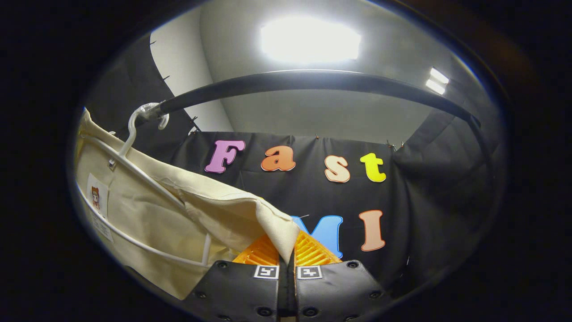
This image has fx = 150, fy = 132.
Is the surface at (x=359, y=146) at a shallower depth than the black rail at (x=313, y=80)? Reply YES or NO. NO.
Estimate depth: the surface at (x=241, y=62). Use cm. 129.4 centimeters.
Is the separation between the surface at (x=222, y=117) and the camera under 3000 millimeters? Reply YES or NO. YES.
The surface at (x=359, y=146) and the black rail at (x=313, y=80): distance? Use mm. 1080 millimeters.
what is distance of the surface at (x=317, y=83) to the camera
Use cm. 8.6 centimeters.
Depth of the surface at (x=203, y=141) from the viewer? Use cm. 103.2 centimeters.
